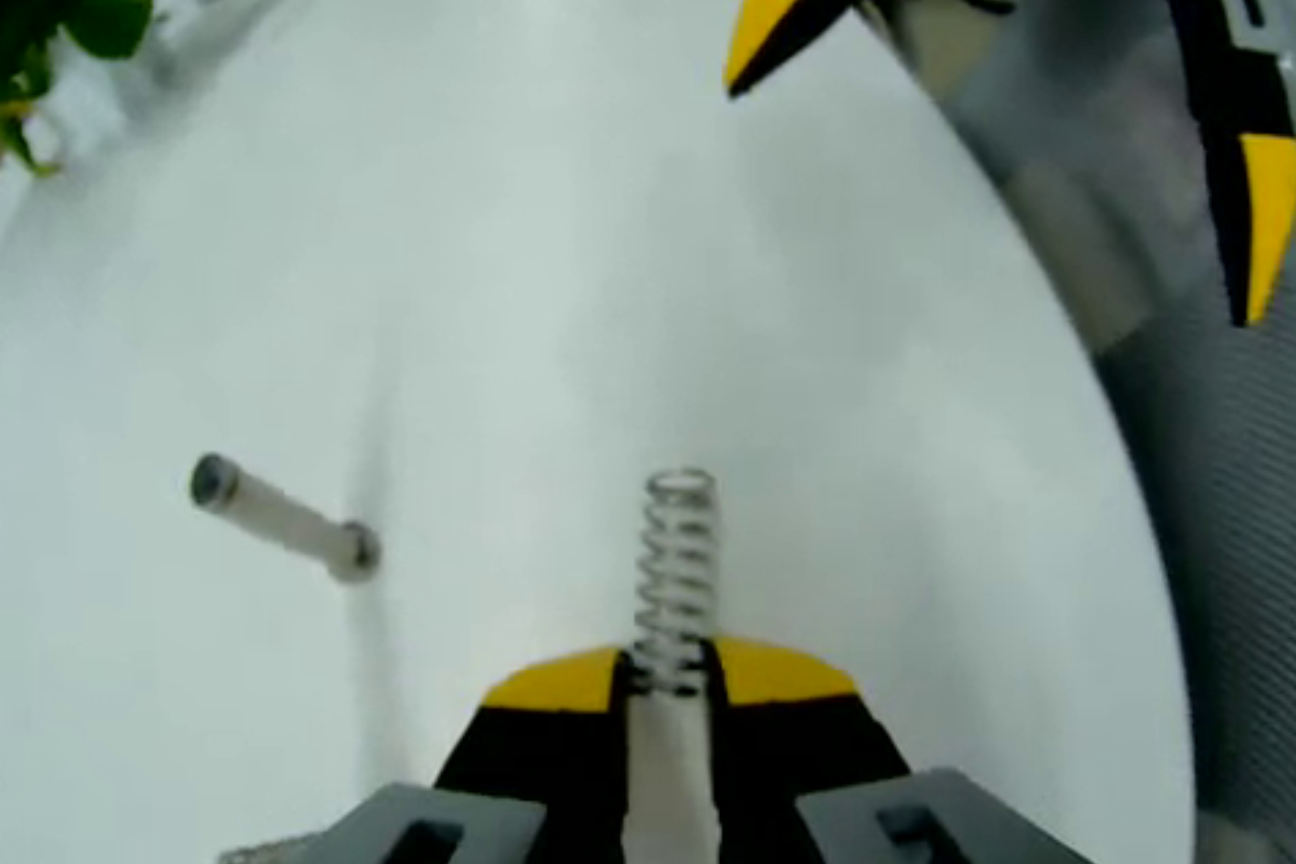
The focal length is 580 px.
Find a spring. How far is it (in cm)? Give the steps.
Pixel: (676, 564)
Edges: (639, 578), (715, 588)
Span in the image = sqrt((715 - 639)^2 + (588 - 578)^2) = 77 px
Physical span: about 1.7 cm
Depth = focal length * physical span / span in the image = 580 * 1.7 / 77 = 12.8 cm
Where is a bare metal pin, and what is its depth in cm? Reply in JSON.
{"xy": [282, 518], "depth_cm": 10.2}
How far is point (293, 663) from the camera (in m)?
0.120
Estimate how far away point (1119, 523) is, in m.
0.122
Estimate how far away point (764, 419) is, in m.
0.147
